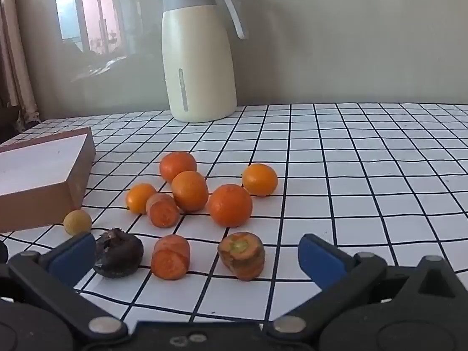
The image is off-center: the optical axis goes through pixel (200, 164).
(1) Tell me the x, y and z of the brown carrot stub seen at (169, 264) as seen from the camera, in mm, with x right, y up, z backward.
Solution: (-21, -73, -217)
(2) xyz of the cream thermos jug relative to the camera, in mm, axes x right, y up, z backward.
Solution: (-6, 210, -521)
